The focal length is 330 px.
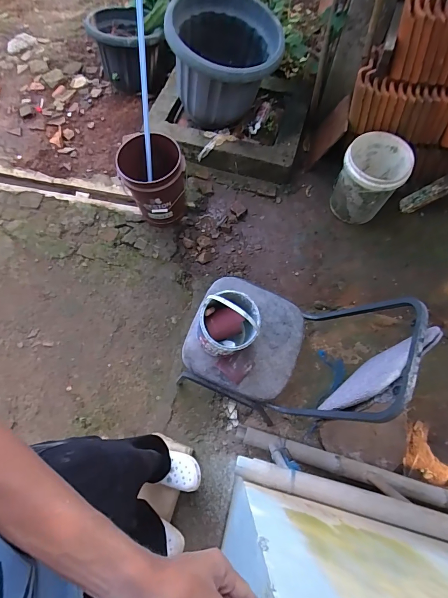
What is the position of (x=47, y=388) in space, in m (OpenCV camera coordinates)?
(-0.828, 0.417, 1.560)

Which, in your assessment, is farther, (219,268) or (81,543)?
(219,268)

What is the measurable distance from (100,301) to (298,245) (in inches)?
42.48

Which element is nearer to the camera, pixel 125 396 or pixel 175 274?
pixel 125 396

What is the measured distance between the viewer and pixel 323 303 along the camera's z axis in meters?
1.693

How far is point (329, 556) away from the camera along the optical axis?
1.746 feet

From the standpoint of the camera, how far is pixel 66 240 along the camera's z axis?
70.82 inches

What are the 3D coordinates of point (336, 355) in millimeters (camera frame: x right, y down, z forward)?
(533, 266, 1576)

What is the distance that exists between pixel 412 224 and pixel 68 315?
189.4cm

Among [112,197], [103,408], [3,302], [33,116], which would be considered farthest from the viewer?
[33,116]

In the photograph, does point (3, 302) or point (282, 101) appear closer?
point (3, 302)

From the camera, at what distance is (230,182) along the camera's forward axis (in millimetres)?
1929

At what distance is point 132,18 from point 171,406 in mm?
2403

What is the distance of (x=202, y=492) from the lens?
1382 mm

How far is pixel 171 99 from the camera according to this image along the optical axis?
1.950 m

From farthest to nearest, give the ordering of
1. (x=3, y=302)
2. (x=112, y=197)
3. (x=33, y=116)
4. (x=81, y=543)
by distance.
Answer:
1. (x=33, y=116)
2. (x=112, y=197)
3. (x=3, y=302)
4. (x=81, y=543)

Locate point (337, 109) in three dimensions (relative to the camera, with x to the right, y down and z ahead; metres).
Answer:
(0.612, -1.025, 1.801)

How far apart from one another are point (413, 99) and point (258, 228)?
0.908 meters

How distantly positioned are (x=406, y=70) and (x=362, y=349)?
47.77 inches

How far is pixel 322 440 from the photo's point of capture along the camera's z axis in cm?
140.5

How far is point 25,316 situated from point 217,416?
3.503ft

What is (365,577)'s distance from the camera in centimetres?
48.2

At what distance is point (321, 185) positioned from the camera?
1.901 meters
